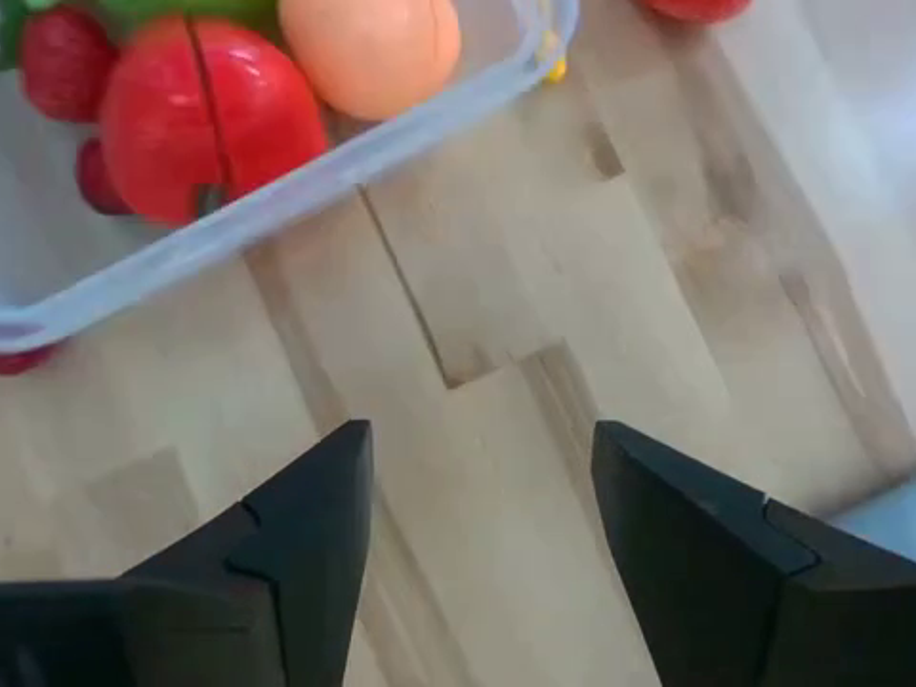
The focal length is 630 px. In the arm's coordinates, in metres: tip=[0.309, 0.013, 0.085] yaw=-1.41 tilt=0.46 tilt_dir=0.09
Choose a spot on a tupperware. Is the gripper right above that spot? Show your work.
Tupperware: at (216, 229)
Going straight down, the gripper lands at: (463, 426)
Error right in the image ≈ -0.059 m
Error up in the image ≈ 0.045 m
Image right, in the arm's axes = (cos(yaw), sin(yaw)) = (cos(-1.41), sin(-1.41)) = (0.160, -0.987)
Image up, in the arm's axes = (-sin(yaw), cos(yaw)) = (0.987, 0.160)
Move = error right * image right + error up * image up = -0.059 * (0.160, -0.987) + 0.045 * (0.987, 0.160) = (0.035, 0.065) m
New position = tip + move = (0.309, 0.013) + (0.035, 0.065) = (0.344, 0.078) m
Length of the move = sqrt(0.035^2 + 0.065^2) = 0.074 m
Lined up (within 0.02 m)? 0.074 >= 0.02, so no
